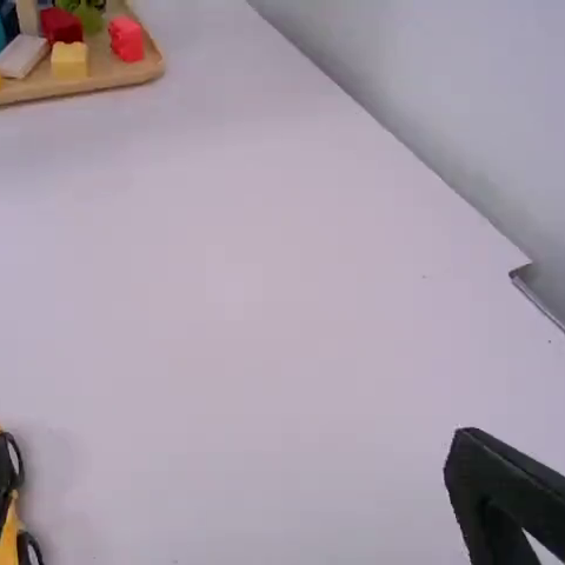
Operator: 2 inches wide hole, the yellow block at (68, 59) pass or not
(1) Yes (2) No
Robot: (1) Yes
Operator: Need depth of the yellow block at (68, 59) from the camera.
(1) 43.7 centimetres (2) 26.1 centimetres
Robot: (1) 43.7 centimetres
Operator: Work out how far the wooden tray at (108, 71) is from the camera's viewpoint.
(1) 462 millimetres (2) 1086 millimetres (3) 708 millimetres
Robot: (1) 462 millimetres
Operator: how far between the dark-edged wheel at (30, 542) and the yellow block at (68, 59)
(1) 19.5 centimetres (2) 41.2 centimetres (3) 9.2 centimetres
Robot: (2) 41.2 centimetres
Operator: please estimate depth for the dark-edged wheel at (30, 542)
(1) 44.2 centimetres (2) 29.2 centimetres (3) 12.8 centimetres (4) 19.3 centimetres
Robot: (4) 19.3 centimetres
